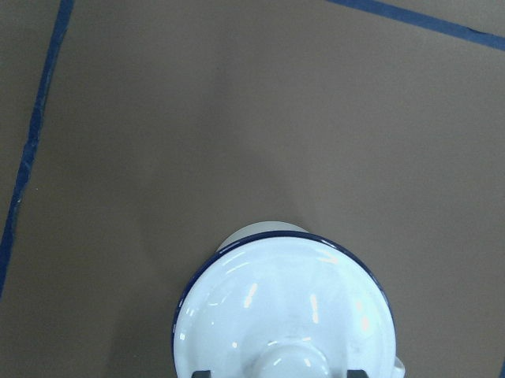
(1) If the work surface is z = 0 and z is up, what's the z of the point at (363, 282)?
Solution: ~10.5 centimeters
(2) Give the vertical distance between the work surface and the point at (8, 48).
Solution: ~0.0 centimeters
